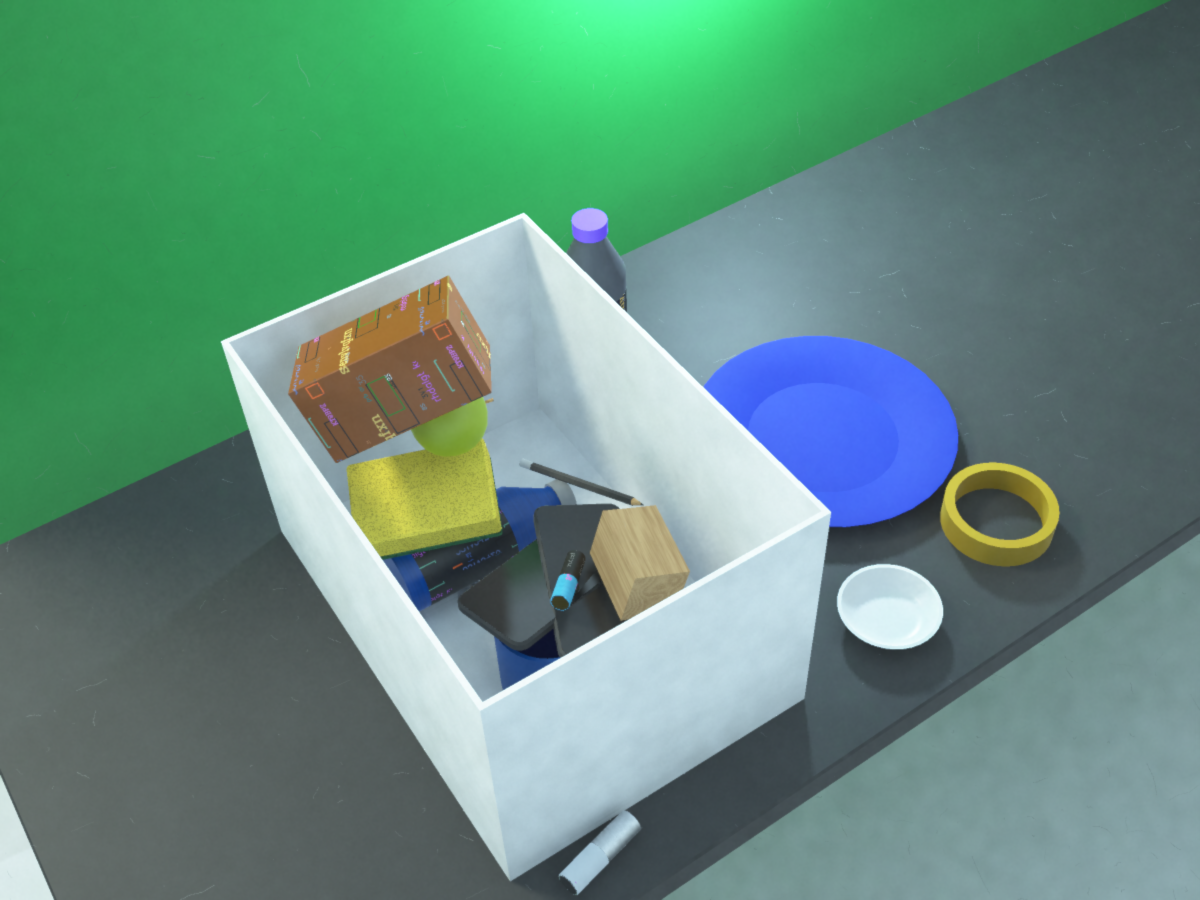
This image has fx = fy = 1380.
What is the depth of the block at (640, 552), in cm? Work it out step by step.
True span ≈ 5.9 cm
Edge pixels: (599, 573), (672, 537)
Apparent span = √((672 - 599)² + (573 - 537)²) = 81 px
Depth = focal length × true span / apparent span = 1380 × 5.9 / 81 = 100.5 cm
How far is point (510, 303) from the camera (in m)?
1.15
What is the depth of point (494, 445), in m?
1.23
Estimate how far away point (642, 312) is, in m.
1.35
